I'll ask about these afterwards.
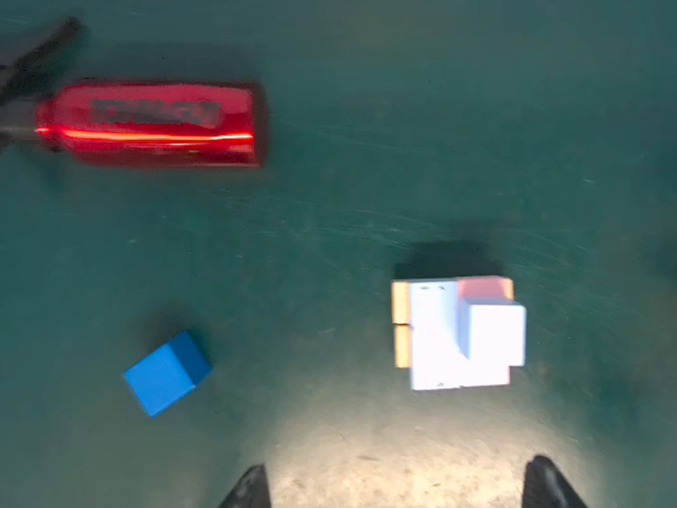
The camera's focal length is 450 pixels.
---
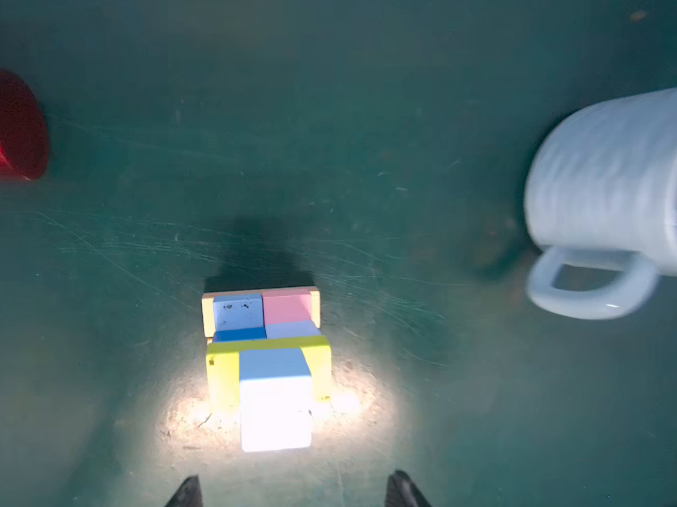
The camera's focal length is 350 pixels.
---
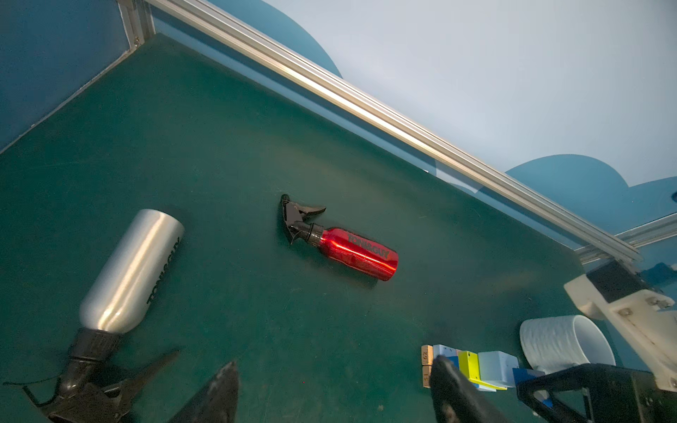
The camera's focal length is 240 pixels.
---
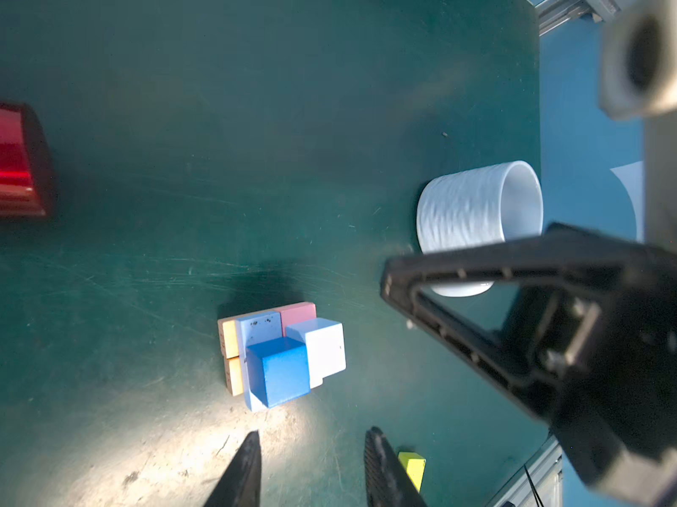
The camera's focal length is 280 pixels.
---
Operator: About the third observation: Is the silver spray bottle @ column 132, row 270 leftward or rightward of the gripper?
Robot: Left
